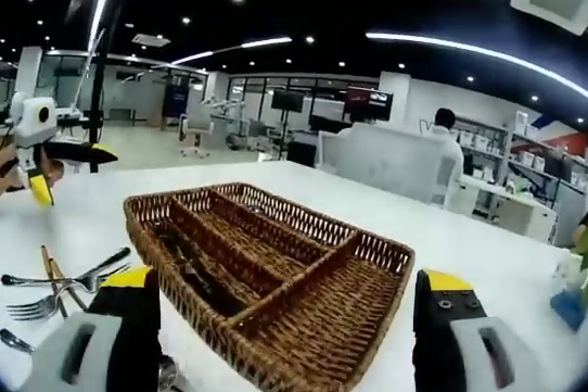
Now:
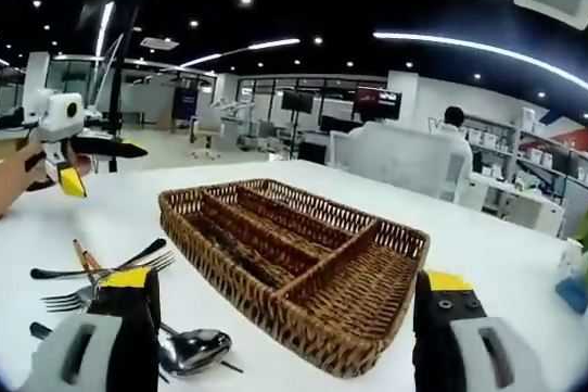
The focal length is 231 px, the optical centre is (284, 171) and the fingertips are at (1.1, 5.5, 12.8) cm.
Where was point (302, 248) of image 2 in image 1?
[269, 264]
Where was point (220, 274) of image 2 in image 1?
[175, 291]
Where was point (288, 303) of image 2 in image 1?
[237, 335]
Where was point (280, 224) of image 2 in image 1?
[251, 233]
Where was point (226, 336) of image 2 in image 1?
[172, 363]
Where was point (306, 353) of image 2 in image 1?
[262, 385]
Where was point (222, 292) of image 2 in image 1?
[179, 310]
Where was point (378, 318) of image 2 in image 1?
[349, 347]
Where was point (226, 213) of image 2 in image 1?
[192, 221]
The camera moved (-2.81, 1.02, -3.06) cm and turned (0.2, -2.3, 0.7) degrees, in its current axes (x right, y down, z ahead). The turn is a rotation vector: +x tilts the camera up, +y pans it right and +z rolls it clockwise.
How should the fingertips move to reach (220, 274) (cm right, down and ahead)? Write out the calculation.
In image 1: (175, 291)
Lens distortion: too large to triangulate
Depth by eye ≈ 20.9 cm
Right of the camera ≈ -6.4 cm
Down from the camera ≈ 10.4 cm
Offset = (right, down, depth) - fingertips = (-6.4, 10.4, 20.9) - (1.1, 5.5, 12.8) = (-7.5, 4.9, 8.1) cm
If I closed now, would that point be between the fingertips? no
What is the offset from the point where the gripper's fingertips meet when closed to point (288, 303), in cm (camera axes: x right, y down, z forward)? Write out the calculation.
In image 1: (237, 335)
Lens distortion: too large to triangulate
Depth by eye ≈ 15.3 cm
Right of the camera ≈ 0.3 cm
Down from the camera ≈ 10.0 cm
Offset = (right, down, depth) - fingertips = (0.3, 10.0, 15.3) - (1.1, 5.5, 12.8) = (-0.8, 4.5, 2.5) cm
If I closed now, would that point be between the fingertips? no
